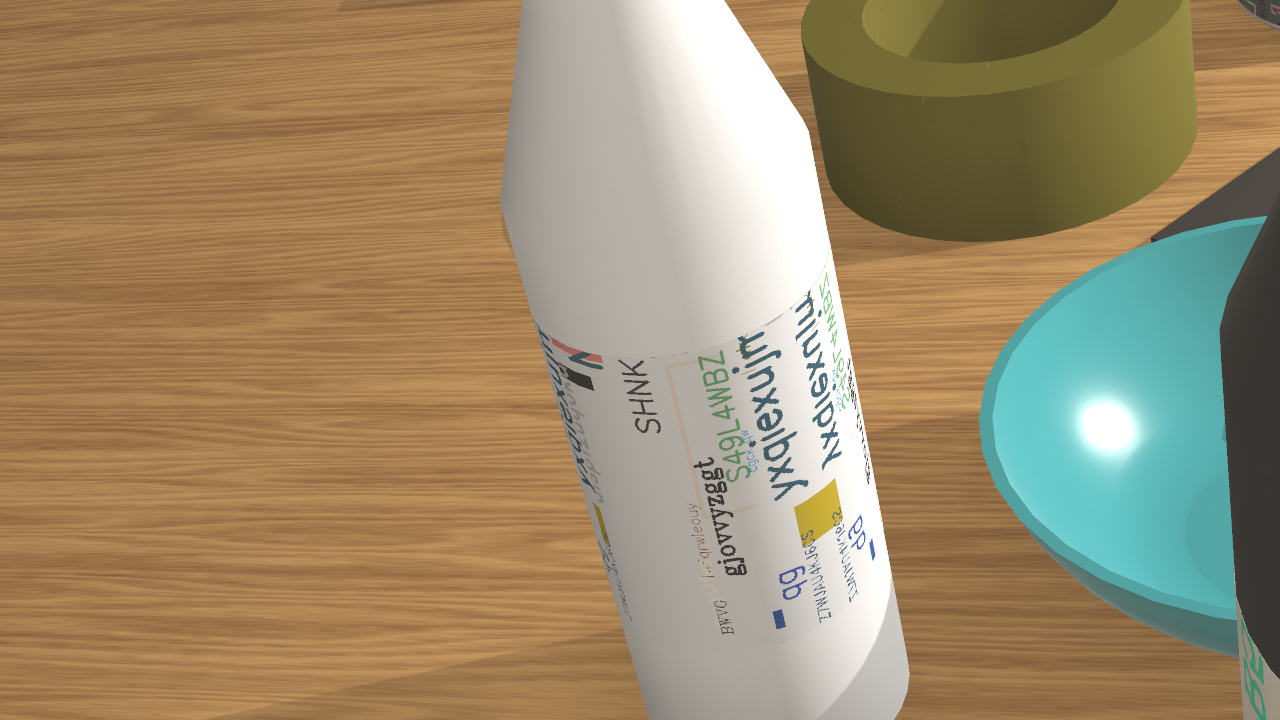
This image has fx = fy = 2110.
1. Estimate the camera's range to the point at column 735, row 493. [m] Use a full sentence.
Relative to the camera, the point at column 735, row 493 sits at a depth of 0.409 metres.
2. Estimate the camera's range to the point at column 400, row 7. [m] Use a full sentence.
Relative to the camera, the point at column 400, row 7 sits at a depth of 0.822 metres.
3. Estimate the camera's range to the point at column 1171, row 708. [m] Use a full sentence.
Relative to the camera, the point at column 1171, row 708 sits at a depth of 0.449 metres.
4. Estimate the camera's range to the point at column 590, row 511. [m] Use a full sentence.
Relative to the camera, the point at column 590, row 511 sits at a depth of 0.437 metres.
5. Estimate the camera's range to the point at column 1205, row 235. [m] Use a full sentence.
Relative to the camera, the point at column 1205, row 235 sits at a depth of 0.512 metres.
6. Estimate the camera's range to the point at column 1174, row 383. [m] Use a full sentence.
Relative to the camera, the point at column 1174, row 383 sits at a depth of 0.512 metres.
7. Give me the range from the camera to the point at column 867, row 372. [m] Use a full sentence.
From the lens, the point at column 867, row 372 is about 0.567 metres away.
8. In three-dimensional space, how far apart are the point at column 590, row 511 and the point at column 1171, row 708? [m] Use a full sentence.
Measured point to point, the point at column 590, row 511 and the point at column 1171, row 708 are 0.131 metres apart.
